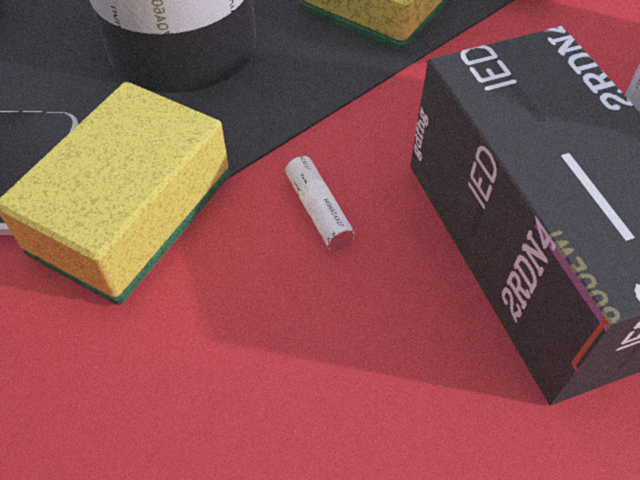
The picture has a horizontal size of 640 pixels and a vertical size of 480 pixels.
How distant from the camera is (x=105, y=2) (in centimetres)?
33.5

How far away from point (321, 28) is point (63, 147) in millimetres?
181

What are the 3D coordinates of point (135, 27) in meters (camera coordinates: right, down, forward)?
(-0.094, -0.108, 0.339)

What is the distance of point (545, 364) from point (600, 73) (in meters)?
0.124

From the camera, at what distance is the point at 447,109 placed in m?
0.282

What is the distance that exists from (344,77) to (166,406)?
0.208 metres

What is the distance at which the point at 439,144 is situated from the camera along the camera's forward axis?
300 millimetres

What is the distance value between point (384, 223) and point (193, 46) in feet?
0.452

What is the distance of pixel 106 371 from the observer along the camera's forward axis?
280mm

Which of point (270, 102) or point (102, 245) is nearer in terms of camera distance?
point (102, 245)

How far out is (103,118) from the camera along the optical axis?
307 mm

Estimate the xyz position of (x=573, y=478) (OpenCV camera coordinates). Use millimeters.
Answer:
(96, 91, 254)

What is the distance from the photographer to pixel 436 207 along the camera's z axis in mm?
325

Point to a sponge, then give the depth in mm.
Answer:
[118, 191], 282 mm

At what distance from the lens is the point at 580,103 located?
27.0cm

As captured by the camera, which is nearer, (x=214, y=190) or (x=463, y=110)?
(x=463, y=110)

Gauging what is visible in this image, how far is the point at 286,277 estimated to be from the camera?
1.004 feet

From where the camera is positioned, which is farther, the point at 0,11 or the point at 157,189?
the point at 0,11
